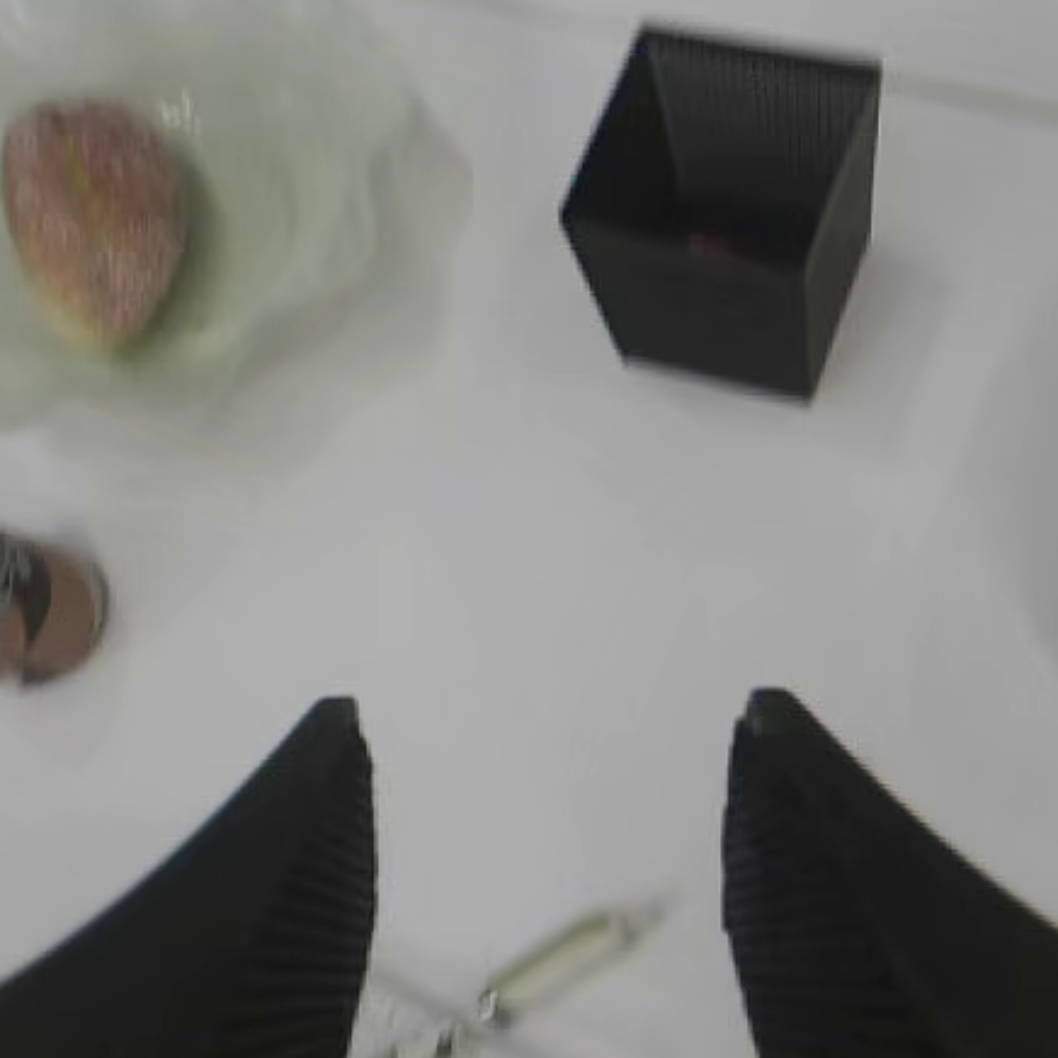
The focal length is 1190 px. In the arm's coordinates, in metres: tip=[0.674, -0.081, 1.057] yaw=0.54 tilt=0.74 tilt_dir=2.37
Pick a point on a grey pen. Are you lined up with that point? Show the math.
Grey pen: at (607, 935)
Where the gripper would land if lowered vertically: (725, 787)
Offset right in the picture ≈ -0.038 m
Offset up in the picture ≈ -0.044 m
Picture right, in the arm's axes = (cos(yaw), sin(yaw)) = (cos(0.54), sin(0.54)) = (0.858, 0.514)
Picture up, in the arm's axes = (-sin(yaw), cos(yaw)) = (-0.514, 0.858)
Move = offset right × picture right + offset up × picture up = -0.038 × (0.858, 0.514) + (-0.044) × (-0.514, 0.858) = (-0.010, -0.057) m
Goal = tip + move = (0.674, -0.081) + (-0.010, -0.057) = (0.664, -0.138) m
Distance to move = √((-0.010)² + (-0.057)²) = 0.058 m
Lined up (within 0.02 m)? 0.058 ≥ 0.02, so no
